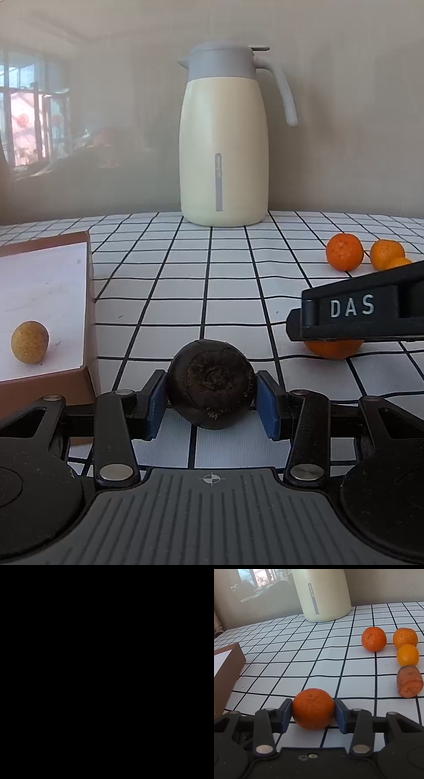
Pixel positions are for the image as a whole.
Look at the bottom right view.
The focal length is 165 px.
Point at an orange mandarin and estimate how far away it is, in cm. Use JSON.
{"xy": [313, 708], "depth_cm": 12.0}
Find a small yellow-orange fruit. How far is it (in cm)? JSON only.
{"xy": [408, 655], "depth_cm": 17.6}
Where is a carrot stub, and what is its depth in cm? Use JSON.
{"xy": [409, 682], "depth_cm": 14.1}
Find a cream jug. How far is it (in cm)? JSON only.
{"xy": [320, 573], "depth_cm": 33.3}
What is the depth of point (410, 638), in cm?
19.8
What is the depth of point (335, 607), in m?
0.374
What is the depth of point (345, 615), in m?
0.400
